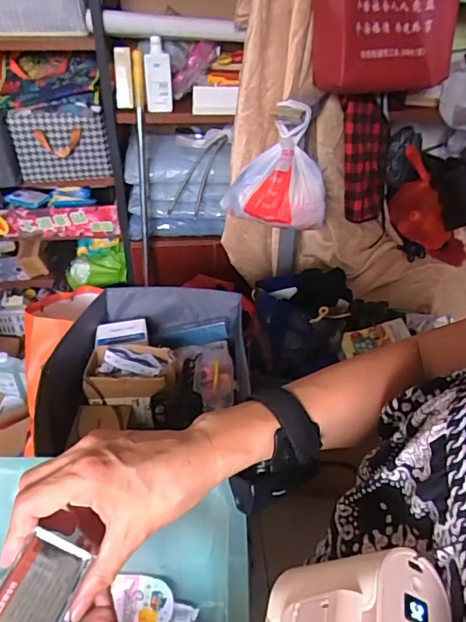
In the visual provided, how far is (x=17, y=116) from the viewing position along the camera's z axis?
1.247 metres

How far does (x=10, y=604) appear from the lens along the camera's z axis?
271 mm

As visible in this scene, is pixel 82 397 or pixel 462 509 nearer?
pixel 462 509

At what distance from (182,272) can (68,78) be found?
24.49 inches

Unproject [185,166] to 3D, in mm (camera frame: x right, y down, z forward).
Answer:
(-142, -429, 1463)

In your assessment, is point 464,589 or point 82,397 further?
point 82,397

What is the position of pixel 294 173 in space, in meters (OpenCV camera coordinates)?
(0.150, -0.334, 1.196)

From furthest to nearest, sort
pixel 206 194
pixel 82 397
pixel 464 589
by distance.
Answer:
pixel 206 194 > pixel 82 397 > pixel 464 589

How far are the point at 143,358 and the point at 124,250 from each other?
2.448 ft

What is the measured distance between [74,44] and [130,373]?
0.843 m

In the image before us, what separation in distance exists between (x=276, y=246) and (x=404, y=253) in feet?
1.252

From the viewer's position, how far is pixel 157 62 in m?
1.260

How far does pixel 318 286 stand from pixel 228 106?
0.579 m

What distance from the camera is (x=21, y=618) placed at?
0.888 feet

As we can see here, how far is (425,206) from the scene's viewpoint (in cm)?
137.8

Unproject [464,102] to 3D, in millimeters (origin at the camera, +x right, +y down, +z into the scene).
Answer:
(659, -595, 1399)

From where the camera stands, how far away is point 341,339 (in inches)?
47.27

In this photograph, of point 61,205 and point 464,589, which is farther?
point 61,205

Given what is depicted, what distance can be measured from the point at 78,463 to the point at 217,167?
1.300 metres

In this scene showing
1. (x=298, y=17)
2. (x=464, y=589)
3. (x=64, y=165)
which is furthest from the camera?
(x=64, y=165)

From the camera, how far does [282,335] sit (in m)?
1.030

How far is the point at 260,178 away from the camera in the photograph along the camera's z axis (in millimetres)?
1224

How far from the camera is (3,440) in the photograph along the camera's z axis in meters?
1.277
